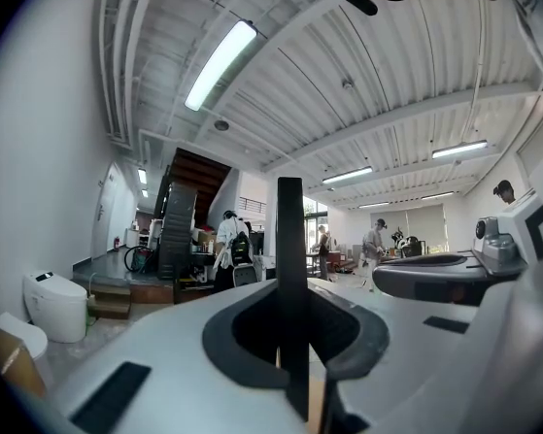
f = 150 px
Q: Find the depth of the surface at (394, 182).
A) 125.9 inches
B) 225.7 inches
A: A
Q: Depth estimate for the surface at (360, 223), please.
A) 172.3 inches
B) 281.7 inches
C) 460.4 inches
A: A
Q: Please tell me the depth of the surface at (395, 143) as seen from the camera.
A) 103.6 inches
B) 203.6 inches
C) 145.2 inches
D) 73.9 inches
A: D
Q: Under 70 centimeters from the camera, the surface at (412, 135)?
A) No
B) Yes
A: A
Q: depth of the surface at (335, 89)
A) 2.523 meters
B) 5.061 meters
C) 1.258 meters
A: C
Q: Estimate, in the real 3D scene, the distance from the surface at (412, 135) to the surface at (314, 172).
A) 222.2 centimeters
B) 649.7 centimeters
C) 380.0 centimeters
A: A
